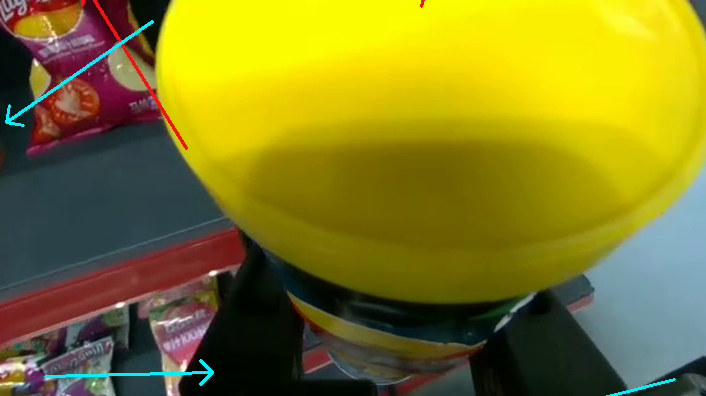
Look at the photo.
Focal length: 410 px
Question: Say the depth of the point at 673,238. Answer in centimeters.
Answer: 147.7

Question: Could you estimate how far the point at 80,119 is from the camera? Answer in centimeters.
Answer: 40.1

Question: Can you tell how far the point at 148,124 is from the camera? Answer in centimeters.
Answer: 43.9

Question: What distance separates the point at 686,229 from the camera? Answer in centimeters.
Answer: 150.8

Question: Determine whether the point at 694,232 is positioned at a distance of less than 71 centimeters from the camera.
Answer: Nope.

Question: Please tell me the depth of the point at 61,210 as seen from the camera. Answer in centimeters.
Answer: 36.3

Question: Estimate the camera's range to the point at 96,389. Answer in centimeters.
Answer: 62.7

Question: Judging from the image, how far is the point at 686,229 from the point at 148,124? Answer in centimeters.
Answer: 181.8

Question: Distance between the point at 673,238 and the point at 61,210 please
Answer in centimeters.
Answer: 181.5

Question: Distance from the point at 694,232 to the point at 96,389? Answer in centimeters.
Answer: 188.7

